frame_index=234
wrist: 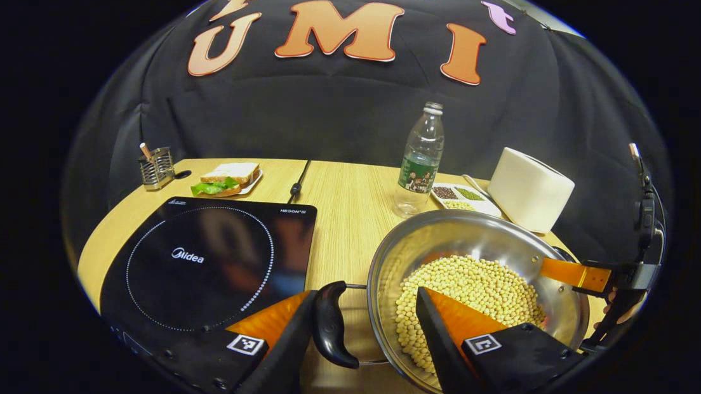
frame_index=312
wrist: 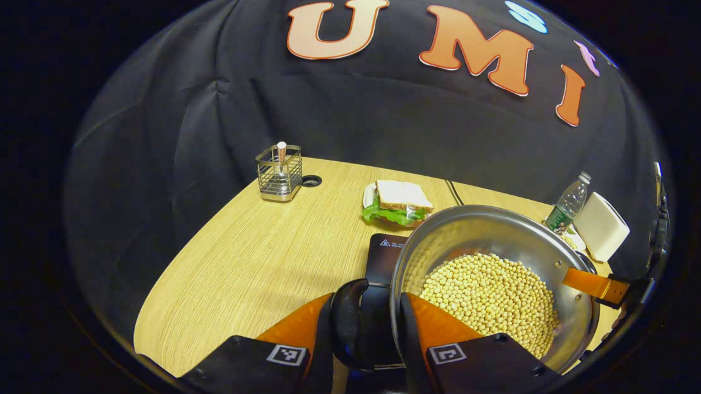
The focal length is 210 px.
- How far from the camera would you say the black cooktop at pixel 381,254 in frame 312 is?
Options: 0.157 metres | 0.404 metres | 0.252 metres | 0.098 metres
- 0.252 metres
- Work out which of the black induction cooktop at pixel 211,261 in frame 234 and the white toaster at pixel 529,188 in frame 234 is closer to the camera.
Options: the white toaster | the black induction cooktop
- the black induction cooktop
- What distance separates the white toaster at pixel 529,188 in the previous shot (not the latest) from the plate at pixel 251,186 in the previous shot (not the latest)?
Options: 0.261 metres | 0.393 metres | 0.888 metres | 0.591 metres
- 0.591 metres
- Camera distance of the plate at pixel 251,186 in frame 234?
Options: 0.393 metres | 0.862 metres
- 0.393 metres
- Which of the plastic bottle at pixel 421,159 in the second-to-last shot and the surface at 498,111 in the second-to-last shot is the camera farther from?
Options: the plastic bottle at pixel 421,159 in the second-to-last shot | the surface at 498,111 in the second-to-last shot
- the surface at 498,111 in the second-to-last shot
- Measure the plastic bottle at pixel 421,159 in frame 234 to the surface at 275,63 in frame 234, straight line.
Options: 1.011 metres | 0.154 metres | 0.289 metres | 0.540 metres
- 0.540 metres
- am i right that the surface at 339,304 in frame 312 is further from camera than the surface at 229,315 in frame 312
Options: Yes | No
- No
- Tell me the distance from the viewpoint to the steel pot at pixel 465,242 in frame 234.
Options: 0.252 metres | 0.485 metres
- 0.252 metres
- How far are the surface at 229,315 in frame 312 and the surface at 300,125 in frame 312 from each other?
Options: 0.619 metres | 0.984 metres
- 0.619 metres
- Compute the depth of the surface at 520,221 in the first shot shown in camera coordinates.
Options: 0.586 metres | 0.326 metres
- 0.326 metres
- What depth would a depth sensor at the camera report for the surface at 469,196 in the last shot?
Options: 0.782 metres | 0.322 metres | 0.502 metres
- 0.502 metres
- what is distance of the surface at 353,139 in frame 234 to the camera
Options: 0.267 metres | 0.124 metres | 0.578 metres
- 0.578 metres
